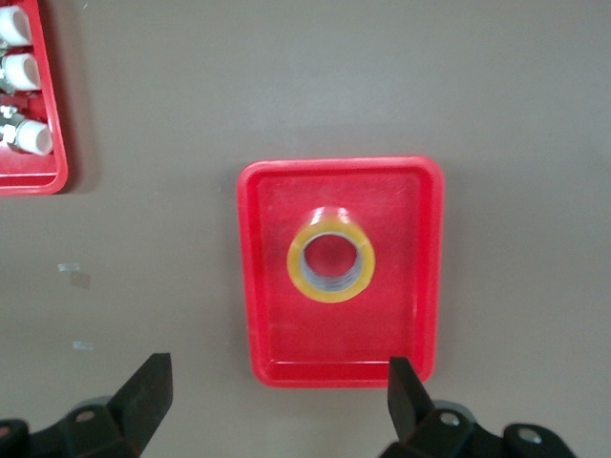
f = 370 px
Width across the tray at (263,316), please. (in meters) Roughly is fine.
Close to 0.27 meters.
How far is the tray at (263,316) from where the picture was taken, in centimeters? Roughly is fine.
54 centimeters from the camera.
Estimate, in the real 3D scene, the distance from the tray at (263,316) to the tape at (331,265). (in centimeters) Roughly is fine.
They're about 13 centimeters apart.
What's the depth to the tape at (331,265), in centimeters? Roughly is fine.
Looks like 53 centimeters.
